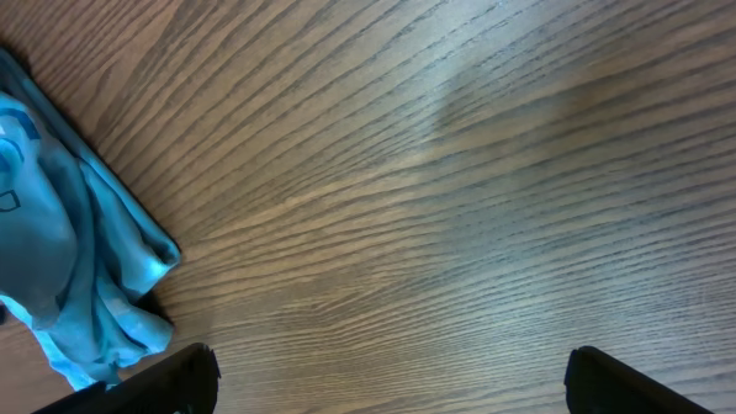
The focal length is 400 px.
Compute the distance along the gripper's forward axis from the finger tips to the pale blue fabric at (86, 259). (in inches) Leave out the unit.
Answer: 6.9
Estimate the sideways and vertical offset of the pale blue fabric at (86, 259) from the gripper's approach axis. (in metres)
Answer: left by 0.220 and down by 0.073
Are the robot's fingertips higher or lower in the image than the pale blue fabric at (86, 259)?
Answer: lower
